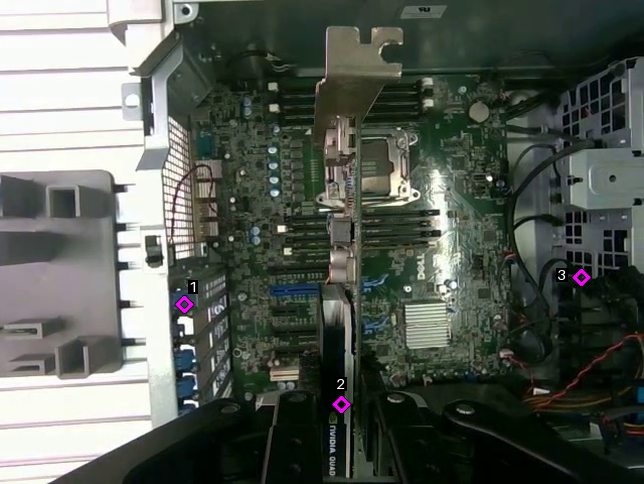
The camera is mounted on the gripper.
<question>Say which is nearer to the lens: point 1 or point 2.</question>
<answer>point 2</answer>
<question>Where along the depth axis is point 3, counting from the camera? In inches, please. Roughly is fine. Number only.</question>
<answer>15</answer>
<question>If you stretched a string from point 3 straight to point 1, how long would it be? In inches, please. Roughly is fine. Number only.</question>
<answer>14</answer>
